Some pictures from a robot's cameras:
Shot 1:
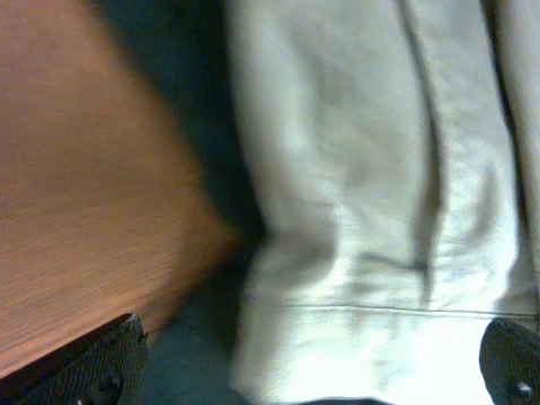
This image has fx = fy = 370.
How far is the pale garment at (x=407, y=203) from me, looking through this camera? Around 197 mm.
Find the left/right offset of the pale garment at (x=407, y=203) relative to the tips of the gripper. Right by 50 mm.
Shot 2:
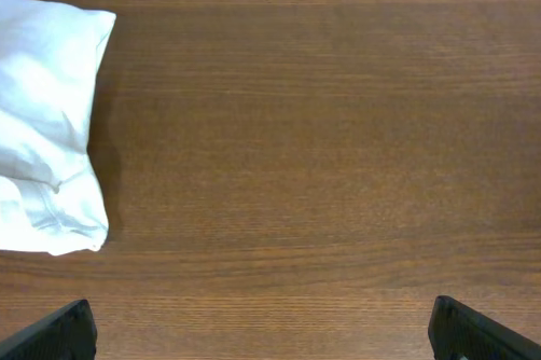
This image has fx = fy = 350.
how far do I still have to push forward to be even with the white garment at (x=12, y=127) Around 195 mm.
